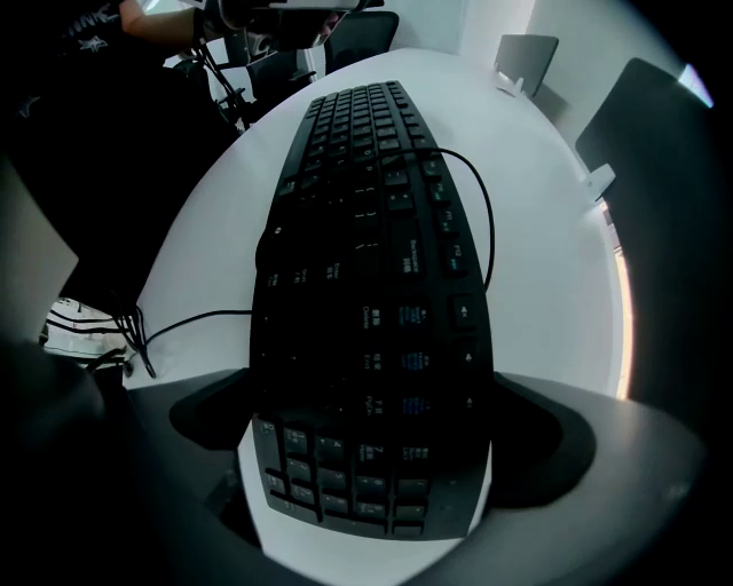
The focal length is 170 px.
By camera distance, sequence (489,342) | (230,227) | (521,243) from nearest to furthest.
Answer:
(489,342) → (521,243) → (230,227)

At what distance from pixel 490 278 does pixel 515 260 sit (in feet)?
0.106

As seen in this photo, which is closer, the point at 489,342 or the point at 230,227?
the point at 489,342

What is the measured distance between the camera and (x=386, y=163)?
0.391 ft

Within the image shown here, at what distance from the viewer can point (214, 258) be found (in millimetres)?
122

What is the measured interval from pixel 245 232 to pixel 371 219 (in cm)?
10.8

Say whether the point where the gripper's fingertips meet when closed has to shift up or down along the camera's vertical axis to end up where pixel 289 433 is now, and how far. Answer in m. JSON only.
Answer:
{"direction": "down", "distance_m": 0.041}

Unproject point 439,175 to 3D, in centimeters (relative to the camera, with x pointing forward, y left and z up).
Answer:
(11.0, -5.5, 8.4)

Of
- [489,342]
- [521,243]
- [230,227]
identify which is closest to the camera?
[489,342]

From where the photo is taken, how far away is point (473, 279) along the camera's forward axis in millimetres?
95

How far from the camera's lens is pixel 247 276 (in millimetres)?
115

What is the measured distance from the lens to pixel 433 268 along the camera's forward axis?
0.099m

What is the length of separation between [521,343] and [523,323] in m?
0.015

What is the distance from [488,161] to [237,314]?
0.281m

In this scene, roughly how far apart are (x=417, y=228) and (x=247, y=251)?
0.128 m

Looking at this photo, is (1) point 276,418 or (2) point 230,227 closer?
(1) point 276,418

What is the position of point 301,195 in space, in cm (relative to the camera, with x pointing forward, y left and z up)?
(12.3, 5.1, 7.5)

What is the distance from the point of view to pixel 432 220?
10.4cm

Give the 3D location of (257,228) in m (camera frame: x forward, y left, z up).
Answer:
(0.128, 0.091, 0.051)

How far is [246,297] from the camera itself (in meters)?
0.110

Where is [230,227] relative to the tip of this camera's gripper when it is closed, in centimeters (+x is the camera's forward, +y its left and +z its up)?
(2.5, 11.7, 11.0)

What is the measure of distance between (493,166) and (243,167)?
292 millimetres

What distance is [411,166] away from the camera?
0.115 metres

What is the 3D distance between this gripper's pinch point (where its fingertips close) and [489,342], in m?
0.084

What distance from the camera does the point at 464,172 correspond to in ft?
0.446

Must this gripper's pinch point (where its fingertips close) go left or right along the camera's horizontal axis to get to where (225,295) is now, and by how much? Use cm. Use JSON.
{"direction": "left", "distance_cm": 10.0}

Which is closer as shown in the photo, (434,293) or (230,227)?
(434,293)
